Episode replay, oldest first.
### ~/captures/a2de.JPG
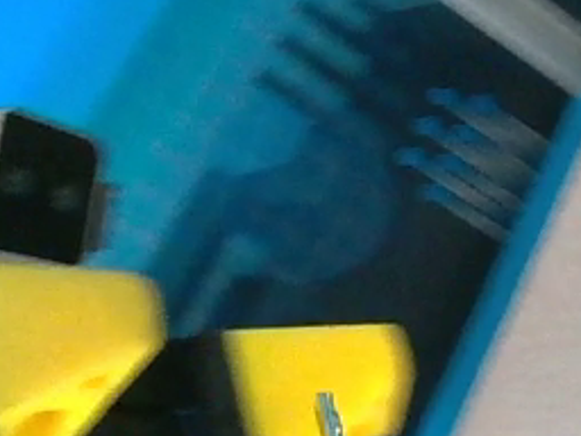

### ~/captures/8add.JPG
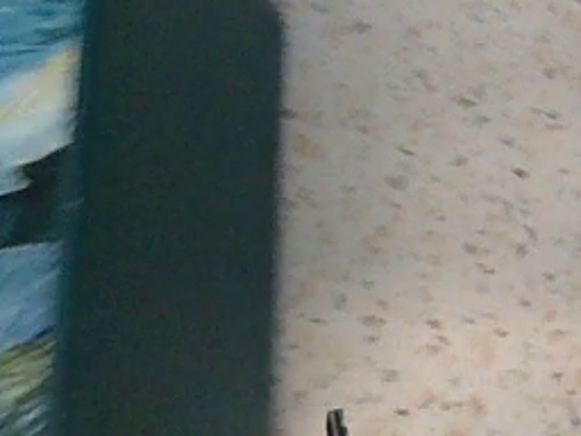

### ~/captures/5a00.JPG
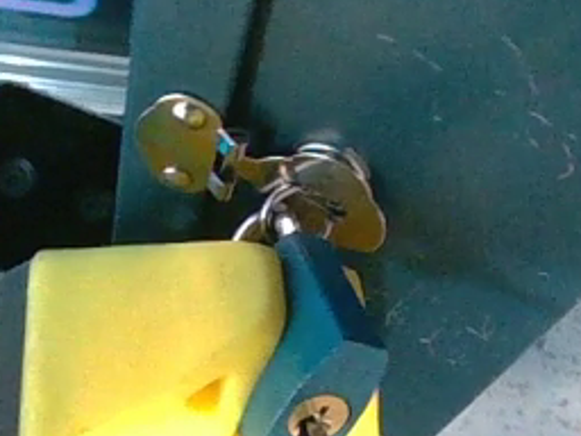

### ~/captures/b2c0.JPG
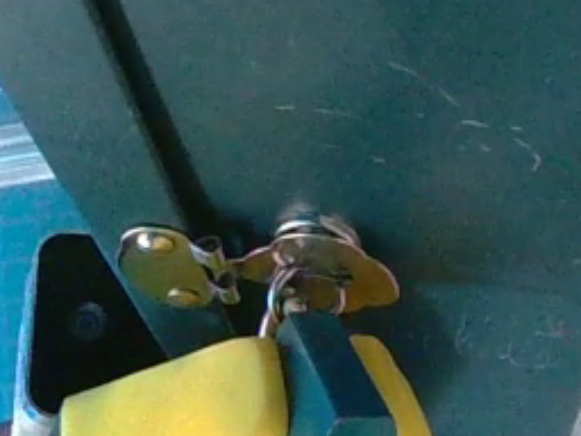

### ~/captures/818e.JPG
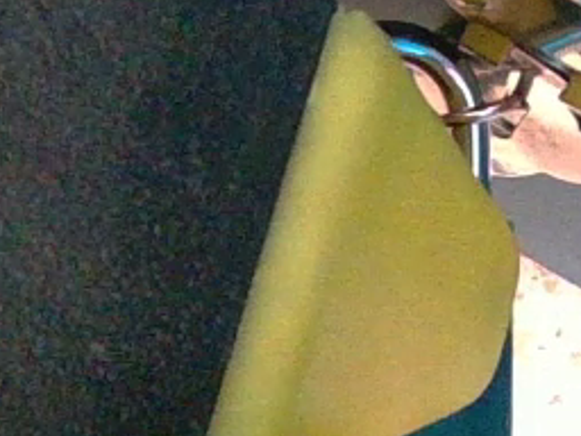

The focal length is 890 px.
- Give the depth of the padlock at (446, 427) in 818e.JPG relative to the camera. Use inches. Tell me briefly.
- Roughly 3.3 inches from the viewpoint.
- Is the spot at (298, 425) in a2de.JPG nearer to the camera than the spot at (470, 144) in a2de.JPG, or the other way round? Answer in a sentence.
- The spot at (298, 425) in a2de.JPG is in front.
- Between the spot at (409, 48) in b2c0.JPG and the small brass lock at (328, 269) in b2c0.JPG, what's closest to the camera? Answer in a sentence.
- The spot at (409, 48) in b2c0.JPG sits closer.
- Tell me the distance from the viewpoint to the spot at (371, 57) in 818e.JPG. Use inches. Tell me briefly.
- Somewhere near 2.3 inches.
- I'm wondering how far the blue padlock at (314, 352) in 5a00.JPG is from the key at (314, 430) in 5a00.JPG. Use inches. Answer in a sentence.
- It's about 0.4 inches.
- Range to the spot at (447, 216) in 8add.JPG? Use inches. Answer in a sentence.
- I'd estimate 7.7 inches.
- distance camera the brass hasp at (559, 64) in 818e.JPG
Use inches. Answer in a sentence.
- The brass hasp at (559, 64) in 818e.JPG sits about 3.3 inches away.
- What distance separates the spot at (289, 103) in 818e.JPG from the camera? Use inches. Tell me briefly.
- 2.3 inches.
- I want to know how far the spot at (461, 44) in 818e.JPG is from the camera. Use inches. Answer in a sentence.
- The depth is 3.5 inches.
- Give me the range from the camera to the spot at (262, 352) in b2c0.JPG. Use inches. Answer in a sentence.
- Its depth is about 4.4 inches.
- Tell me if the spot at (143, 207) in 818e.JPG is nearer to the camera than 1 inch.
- no
